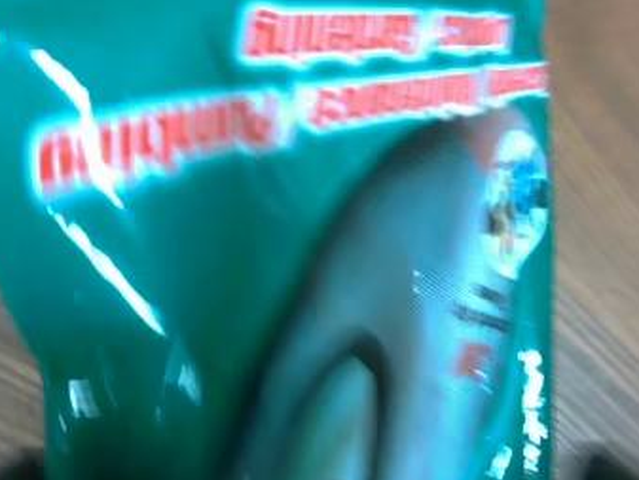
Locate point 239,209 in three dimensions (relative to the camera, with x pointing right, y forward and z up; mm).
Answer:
(-13, 98, 5)

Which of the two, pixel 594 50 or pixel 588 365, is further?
pixel 588 365

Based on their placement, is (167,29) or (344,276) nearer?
(167,29)

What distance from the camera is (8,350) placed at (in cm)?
12.3

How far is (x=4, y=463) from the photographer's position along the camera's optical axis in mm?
126

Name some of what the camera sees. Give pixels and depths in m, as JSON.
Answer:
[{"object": "pouch", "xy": [277, 205], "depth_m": 0.101}]

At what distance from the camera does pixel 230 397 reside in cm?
9.4

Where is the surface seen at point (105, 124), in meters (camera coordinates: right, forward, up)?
(-0.028, 0.082, 0.015)

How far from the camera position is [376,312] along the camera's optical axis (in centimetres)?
11.2

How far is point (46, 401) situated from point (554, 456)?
14.0 centimetres

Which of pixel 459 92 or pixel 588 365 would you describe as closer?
pixel 459 92

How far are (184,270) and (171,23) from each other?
3.4cm

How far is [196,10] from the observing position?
0.303 feet

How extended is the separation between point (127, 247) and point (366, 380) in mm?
51

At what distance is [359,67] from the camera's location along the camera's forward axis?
10.5 cm

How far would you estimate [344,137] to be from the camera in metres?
0.10

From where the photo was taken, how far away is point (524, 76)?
12.6 centimetres
